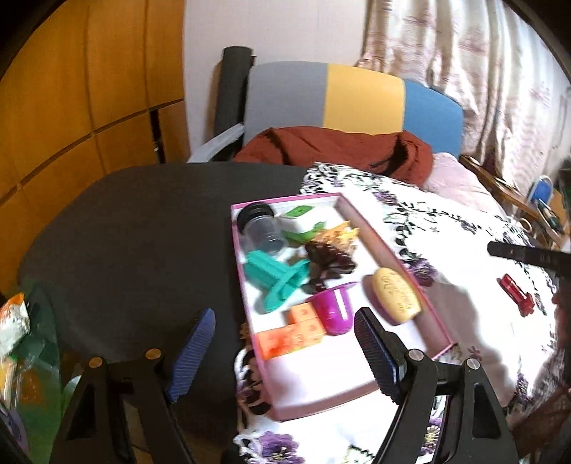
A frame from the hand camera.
| pixel (410, 228) camera depth | 34.9 cm |
| pixel (338, 326) depth from viewpoint | 19.2 cm |
| pixel (338, 326) distance from pixel (167, 303) | 19.1 cm |
| pixel (215, 144) camera range | 72.3 cm |
| depth of pixel (359, 294) | 24.3 cm |
| pixel (167, 303) camera range | 22.7 cm |
| pixel (142, 323) distance from lens | 20.3 cm |
